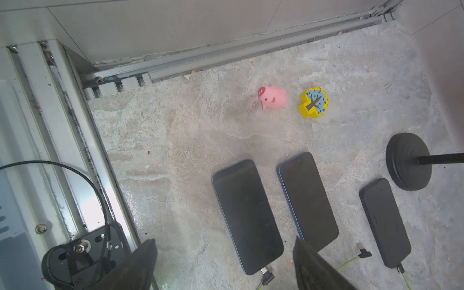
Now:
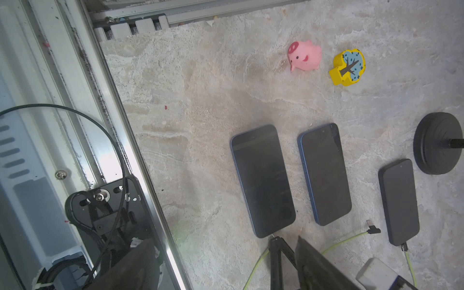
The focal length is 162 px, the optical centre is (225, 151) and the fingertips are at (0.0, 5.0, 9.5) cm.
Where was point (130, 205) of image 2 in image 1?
[112, 254]
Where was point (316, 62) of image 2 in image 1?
[283, 102]
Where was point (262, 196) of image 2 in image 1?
[247, 229]
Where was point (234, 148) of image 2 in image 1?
[215, 184]
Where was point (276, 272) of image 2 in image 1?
out of view
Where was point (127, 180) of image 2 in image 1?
[109, 227]
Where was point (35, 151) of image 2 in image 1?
[17, 207]
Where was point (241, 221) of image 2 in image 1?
[229, 258]
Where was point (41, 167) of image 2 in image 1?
[21, 223]
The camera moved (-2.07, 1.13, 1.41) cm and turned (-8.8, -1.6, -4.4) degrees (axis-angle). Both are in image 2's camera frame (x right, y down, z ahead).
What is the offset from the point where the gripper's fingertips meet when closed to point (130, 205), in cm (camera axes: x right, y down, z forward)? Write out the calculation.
Match in image 1: (112, 254)
Lens distortion: small
With the camera's turn undone = (112, 254) rotated by (8.8, 1.6, 4.4) degrees = (121, 213)
Parallax in x = 121 − 130 = -9 px, too small to triangulate
Depth ≈ 18.5 cm
Right of the camera ≈ -10.9 cm
Down from the camera ≈ 5.7 cm
From the fingertips = (right, down, depth) − fingertips = (-10.9, 5.7, 18.5) − (0.0, 5.0, 9.5) = (-10.9, 0.7, 9.0) cm
Between the fingers? no
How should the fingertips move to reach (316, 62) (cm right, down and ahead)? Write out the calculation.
Match in image 1: (283, 102)
Lens distortion: small, but non-square pixels can throw off triangulation
Depth ≈ 22.4 cm
Right of the camera ≈ 12.6 cm
Down from the camera ≈ -11.6 cm
From the fingertips = (right, down, depth) − fingertips = (12.6, -11.6, 22.4) − (0.0, 5.0, 9.5) = (12.6, -16.6, 12.9) cm
Between the fingers? no
